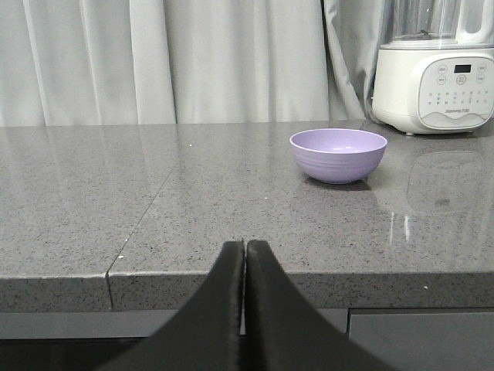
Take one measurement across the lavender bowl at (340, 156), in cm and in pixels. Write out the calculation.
Real size ≈ 11.4 cm
Endpoints: (295, 156), (382, 156)
Size in pixels = 382 - 295 = 87 px
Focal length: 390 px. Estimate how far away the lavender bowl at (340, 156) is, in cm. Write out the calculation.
Distance = focal length * real size / size in pixels = 390 * 11.4 / 87 = 51.1 cm
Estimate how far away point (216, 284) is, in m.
0.090
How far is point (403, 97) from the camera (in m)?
0.757
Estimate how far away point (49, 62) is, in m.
0.922
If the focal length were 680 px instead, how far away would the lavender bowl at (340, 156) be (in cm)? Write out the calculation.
Distance = focal length * real size / size in pixels = 680 * 11.4 / 87 = 89.1 cm
